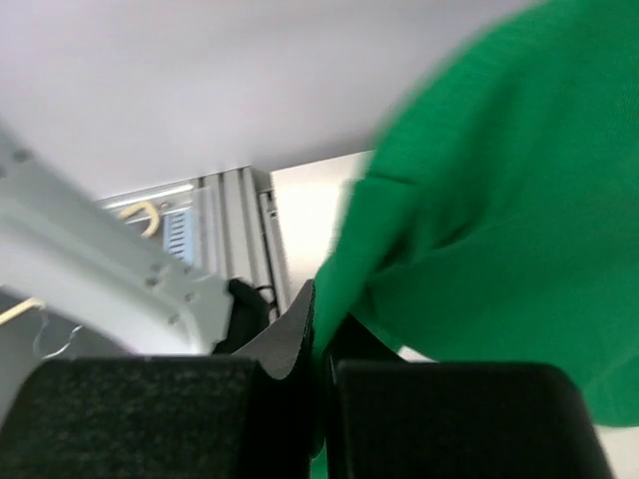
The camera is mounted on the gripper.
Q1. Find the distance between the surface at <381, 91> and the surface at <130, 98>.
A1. 31.8 centimetres.

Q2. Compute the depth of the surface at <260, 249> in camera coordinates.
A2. 49.2 centimetres.

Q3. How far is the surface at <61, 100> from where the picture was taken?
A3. 43.4 centimetres.

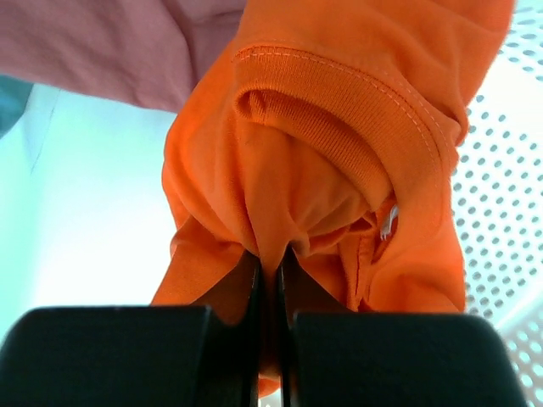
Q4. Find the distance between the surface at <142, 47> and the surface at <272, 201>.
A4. 20.5 centimetres.

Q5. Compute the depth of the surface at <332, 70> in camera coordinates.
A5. 10.6 centimetres.

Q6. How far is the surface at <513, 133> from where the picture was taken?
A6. 25.2 centimetres.

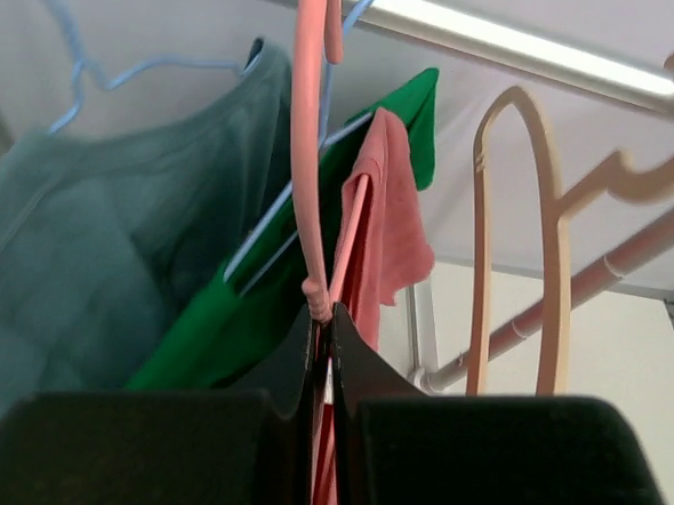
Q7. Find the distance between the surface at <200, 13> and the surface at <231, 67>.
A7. 5.9 centimetres.

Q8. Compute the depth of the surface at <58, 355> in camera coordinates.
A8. 31.7 centimetres.

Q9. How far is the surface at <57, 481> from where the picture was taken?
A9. 3.0 centimetres.

